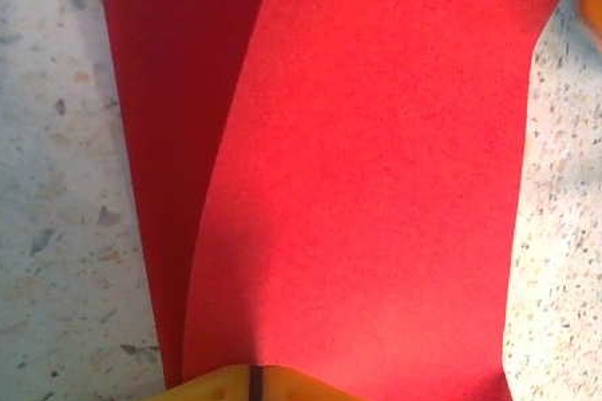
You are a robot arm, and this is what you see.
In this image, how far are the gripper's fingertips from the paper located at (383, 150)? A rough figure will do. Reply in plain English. Measured from the fingertips, the paper located at (383, 150) is 0.05 m away.
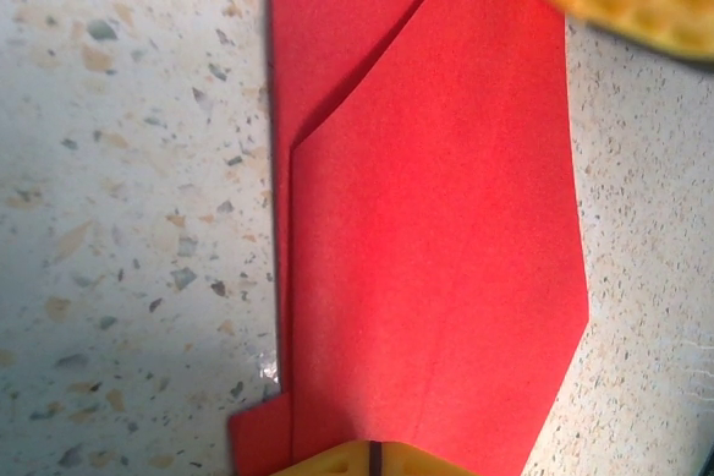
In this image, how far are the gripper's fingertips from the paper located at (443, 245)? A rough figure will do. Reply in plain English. Measured from the fingertips, the paper located at (443, 245) is 0.05 m away.
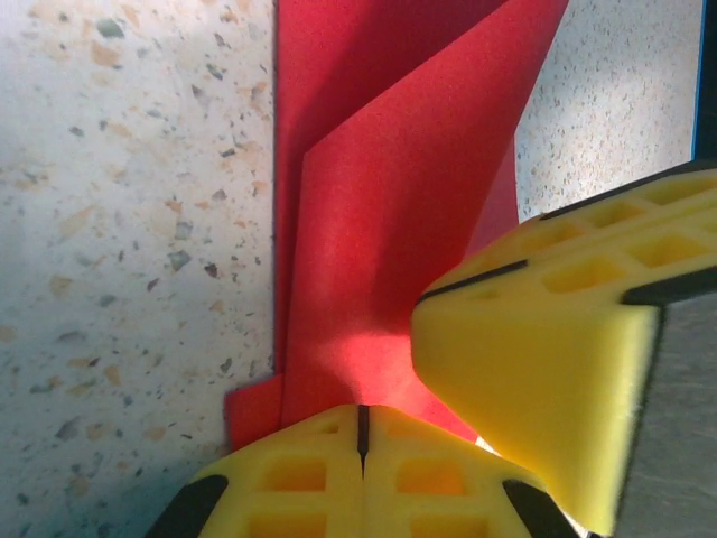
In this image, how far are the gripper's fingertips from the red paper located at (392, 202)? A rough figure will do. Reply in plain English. Measured from the fingertips, the red paper located at (392, 202) is 0.05 m away.
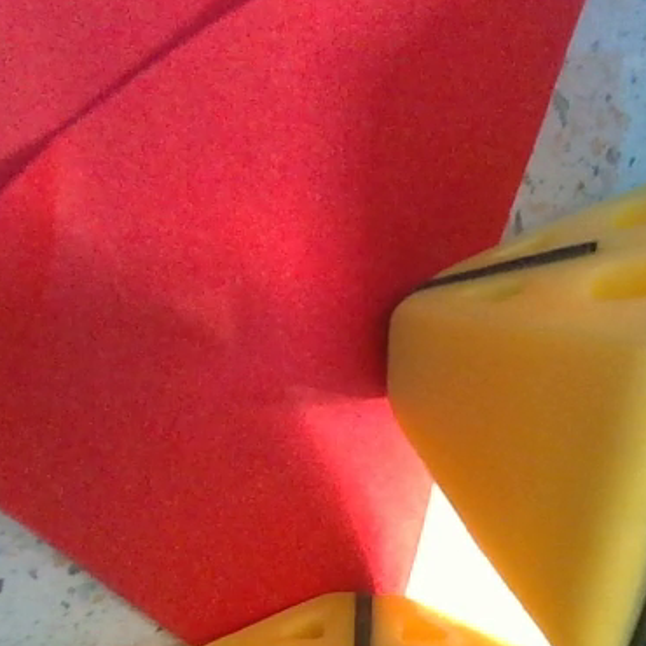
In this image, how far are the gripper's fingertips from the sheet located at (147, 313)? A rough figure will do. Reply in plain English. Measured from the fingertips, the sheet located at (147, 313) is 0.05 m away.
